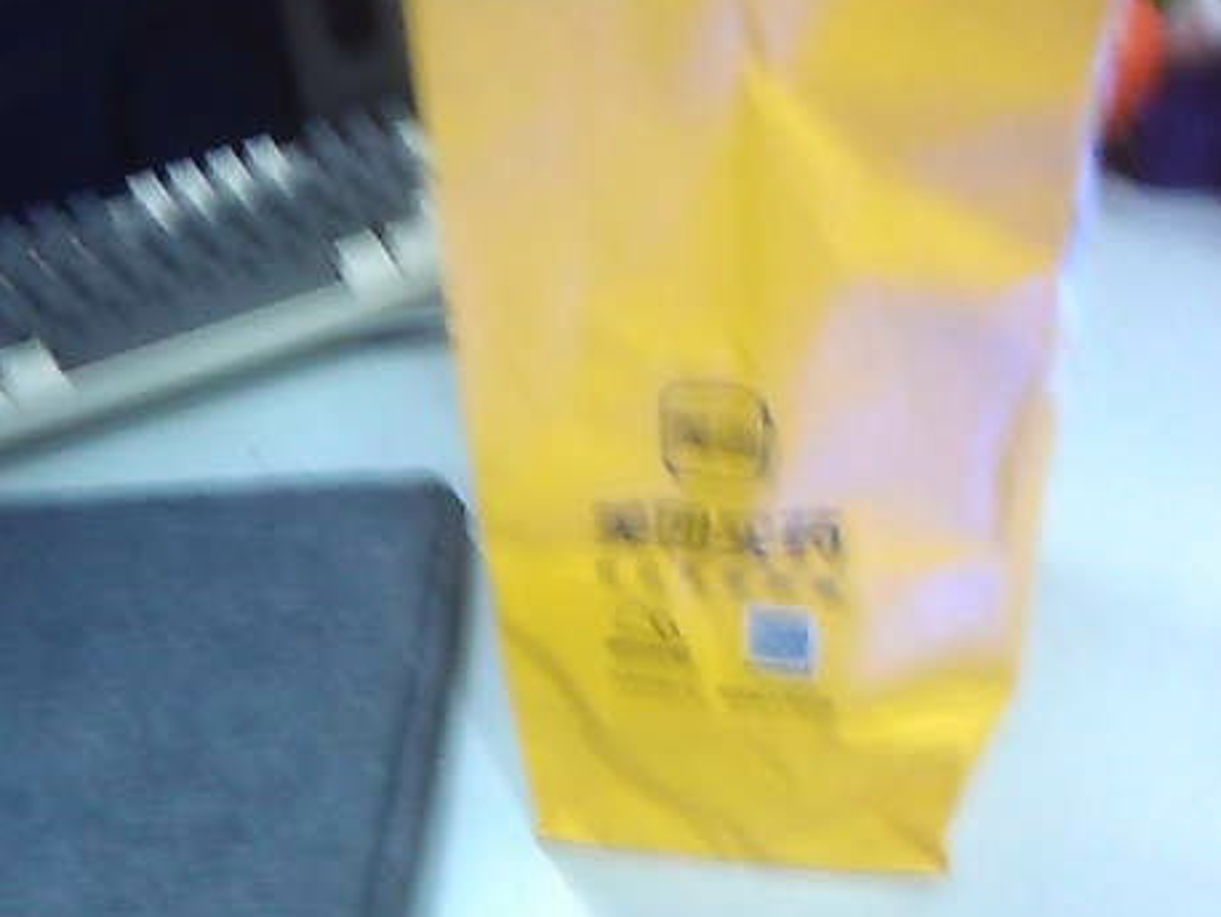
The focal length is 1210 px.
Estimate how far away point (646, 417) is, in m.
0.21
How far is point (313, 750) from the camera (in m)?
0.31
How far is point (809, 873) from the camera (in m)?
0.28
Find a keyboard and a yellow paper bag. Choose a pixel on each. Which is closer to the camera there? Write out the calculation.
Keyboard: at (243, 257), depth ~ 51.9 cm
Yellow paper bag: at (758, 182), depth ~ 18.2 cm
Compare the depths: 18.2 < 51.9
Closer to the camera: yellow paper bag
